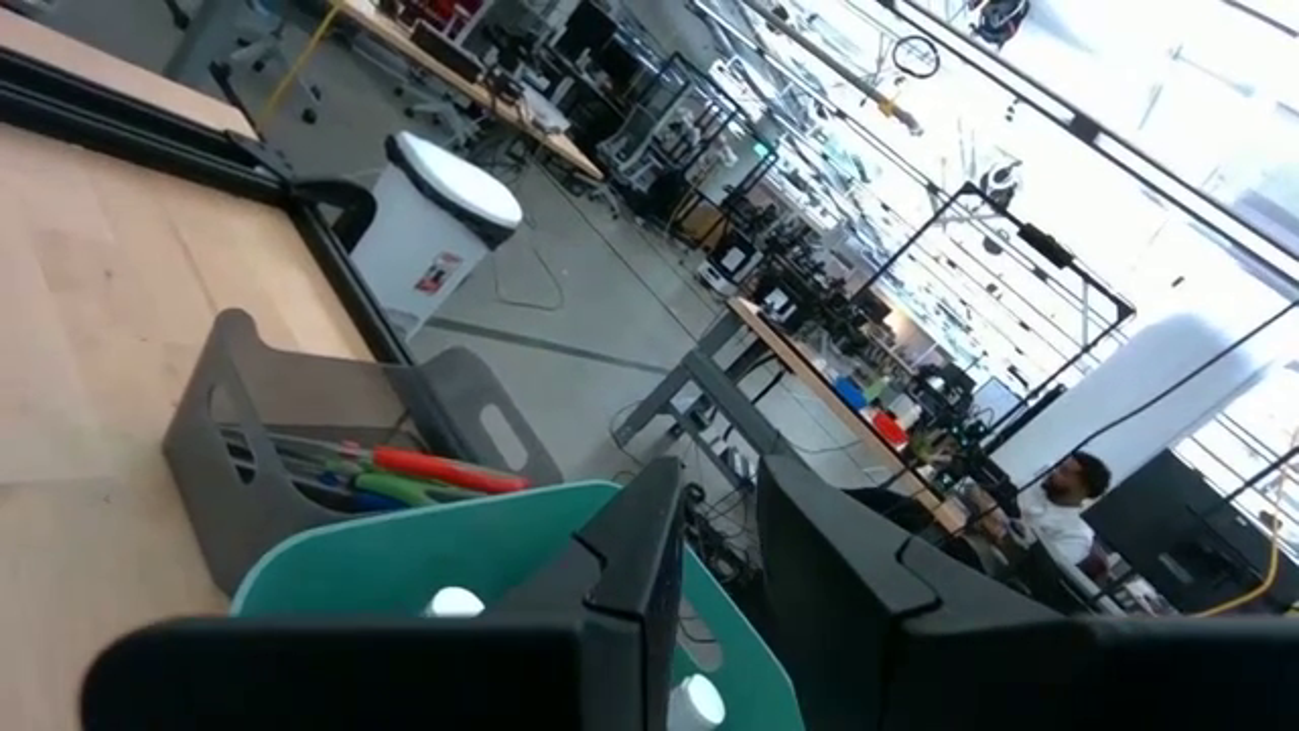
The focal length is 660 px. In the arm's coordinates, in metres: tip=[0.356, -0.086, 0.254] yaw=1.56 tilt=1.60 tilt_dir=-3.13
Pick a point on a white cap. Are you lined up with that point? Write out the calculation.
White cap: at (461, 600)
Going straight down, the gripper lands: below the picture
Gap right in the picture ≈ 0.005 m
Gap up in the picture ≈ 0.127 m
Picture right, in the arm's axes = (cos(yaw), sin(yaw)) = (cos(1.56), sin(1.56)) = (0.011, 1.000)
Picture up, in the arm's axes = (-sin(yaw), cos(yaw)) = (-1.000, 0.011)
Move = gap right × picture right + gap up × picture up = 0.005 × (0.011, 1.000) + 0.127 × (-1.000, 0.011) = (-0.127, 0.006) m
Target = tip + move = (0.356, -0.086) + (-0.127, 0.006) = (0.229, -0.080) m
Distance to move = √((-0.127)² + 0.006²) = 0.127 m
Lined up (within 0.02 m)? 0.127 ≥ 0.02, so no
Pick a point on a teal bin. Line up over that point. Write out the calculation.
Teal bin: at (358, 567)
Going straight down, the gripper lands: below the picture
Gap right in the picture ≈ -0.037 m
Gap up in the picture ≈ 0.114 m
Picture right, in the arm's axes = (cos(yaw), sin(yaw)) = (cos(1.56), sin(1.56)) = (0.011, 1.000)
Picture up, in the arm's axes = (-sin(yaw), cos(yaw)) = (-1.000, 0.011)
Move = gap right × picture right + gap up × picture up = -0.037 × (0.011, 1.000) + 0.114 × (-1.000, 0.011) = (-0.114, -0.036) m
Target = tip + move = (0.356, -0.086) + (-0.114, -0.036) = (0.242, -0.122) m
Distance to move = √((-0.114)² + (-0.036)²) = 0.120 m
Lined up before the move (within 0.02 m)? 0.120 ≥ 0.02, so no
